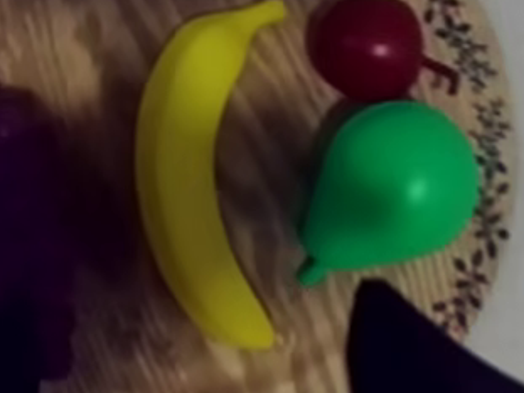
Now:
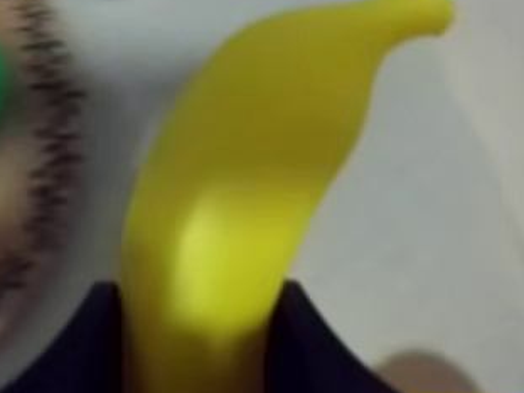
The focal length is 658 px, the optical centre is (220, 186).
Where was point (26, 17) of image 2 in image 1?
[482, 122]
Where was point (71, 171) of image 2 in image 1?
[467, 314]
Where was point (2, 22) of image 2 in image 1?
[463, 120]
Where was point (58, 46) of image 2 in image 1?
[500, 170]
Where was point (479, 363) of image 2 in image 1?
out of view
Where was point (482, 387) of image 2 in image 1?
out of view
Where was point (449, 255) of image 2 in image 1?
out of view
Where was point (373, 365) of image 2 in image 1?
out of view
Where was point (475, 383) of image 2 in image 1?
out of view
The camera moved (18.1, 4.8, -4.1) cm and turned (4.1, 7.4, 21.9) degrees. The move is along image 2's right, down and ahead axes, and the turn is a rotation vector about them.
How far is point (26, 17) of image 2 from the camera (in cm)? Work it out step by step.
In image 1: (482, 122)
Lens distortion: too large to triangulate
Estimated depth ≈ 35.0 cm
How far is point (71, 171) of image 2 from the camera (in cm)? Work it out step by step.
In image 1: (467, 314)
Lens distortion: too large to triangulate
Estimated depth ≈ 35.2 cm
